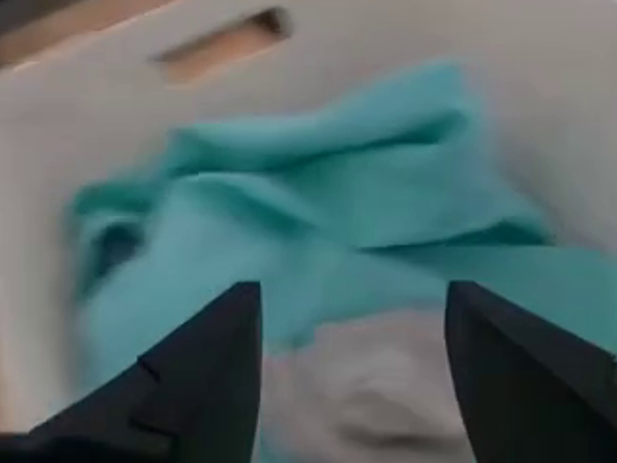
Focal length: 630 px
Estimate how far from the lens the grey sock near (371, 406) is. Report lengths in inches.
13.1
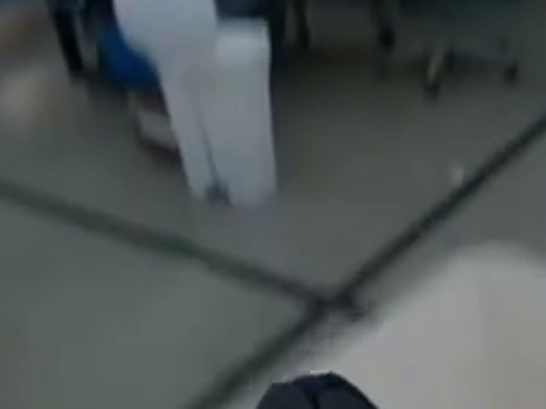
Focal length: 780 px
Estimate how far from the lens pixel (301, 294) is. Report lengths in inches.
99.2
